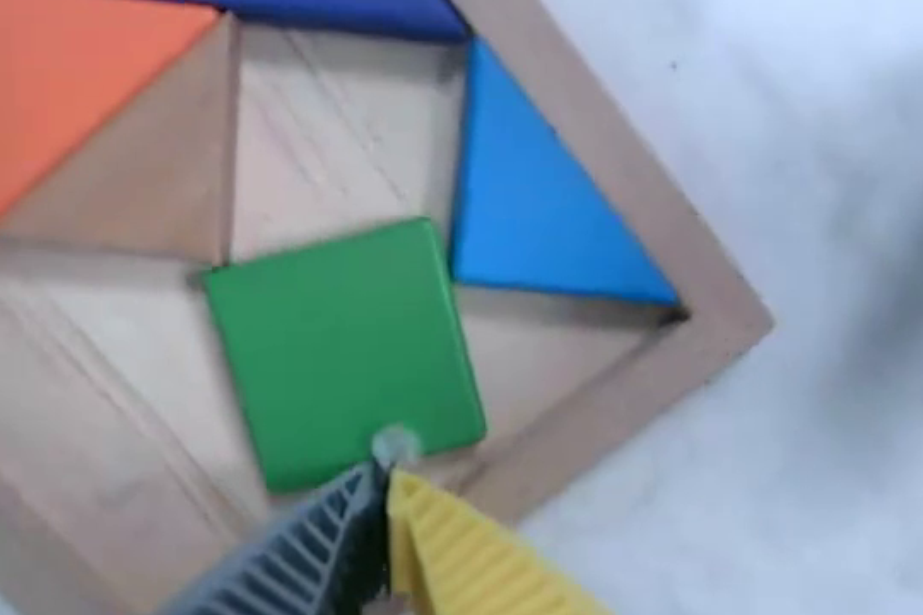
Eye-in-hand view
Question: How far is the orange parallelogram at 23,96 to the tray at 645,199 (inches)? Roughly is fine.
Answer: 4in.

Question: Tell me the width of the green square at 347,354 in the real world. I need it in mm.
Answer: 37mm.

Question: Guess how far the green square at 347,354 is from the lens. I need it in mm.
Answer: 121mm.

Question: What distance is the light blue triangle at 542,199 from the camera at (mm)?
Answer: 112mm.

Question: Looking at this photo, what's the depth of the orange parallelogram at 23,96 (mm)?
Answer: 107mm.

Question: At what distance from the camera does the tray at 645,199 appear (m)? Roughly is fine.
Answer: 0.11m.

